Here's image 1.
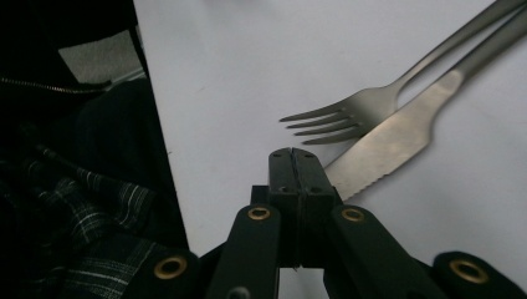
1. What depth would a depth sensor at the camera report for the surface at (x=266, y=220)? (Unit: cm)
6.6 cm
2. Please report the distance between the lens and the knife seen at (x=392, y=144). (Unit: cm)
12.4 cm
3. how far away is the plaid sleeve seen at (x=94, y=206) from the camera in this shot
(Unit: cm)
21.7 cm
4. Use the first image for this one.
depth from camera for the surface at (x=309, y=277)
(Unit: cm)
10.7 cm
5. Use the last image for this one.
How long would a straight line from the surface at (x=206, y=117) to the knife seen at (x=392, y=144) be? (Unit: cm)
10.1 cm
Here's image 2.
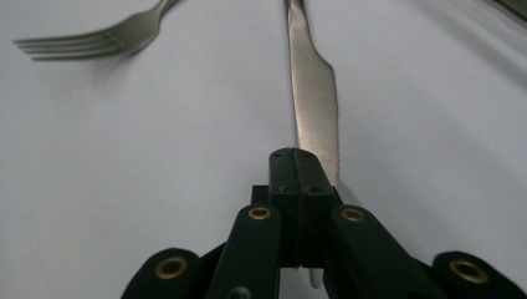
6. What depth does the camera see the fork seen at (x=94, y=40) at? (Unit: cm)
13.8 cm
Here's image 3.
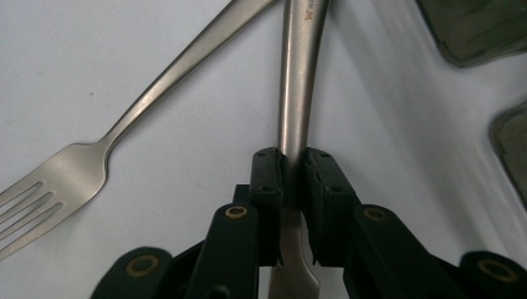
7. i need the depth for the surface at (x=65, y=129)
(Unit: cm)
11.2 cm
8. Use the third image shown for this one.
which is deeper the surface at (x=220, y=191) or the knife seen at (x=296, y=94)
The surface at (x=220, y=191)
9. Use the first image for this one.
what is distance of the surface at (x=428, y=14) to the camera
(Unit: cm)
15.5 cm
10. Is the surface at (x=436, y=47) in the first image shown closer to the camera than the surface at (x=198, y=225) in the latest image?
No
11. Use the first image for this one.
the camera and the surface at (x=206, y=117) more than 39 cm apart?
No
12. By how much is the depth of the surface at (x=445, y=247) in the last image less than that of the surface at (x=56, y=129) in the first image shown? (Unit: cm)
15.5 cm
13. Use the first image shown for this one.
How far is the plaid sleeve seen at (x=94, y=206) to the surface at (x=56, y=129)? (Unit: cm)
10.8 cm
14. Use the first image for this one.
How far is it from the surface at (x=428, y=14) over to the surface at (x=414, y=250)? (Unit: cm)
13.3 cm
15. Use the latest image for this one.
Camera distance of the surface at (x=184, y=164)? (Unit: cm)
11.2 cm
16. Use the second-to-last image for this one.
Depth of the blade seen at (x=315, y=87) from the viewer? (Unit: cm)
12.7 cm
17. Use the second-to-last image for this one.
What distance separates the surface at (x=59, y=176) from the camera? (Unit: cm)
12.0 cm
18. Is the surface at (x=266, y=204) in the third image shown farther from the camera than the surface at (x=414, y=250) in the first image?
No
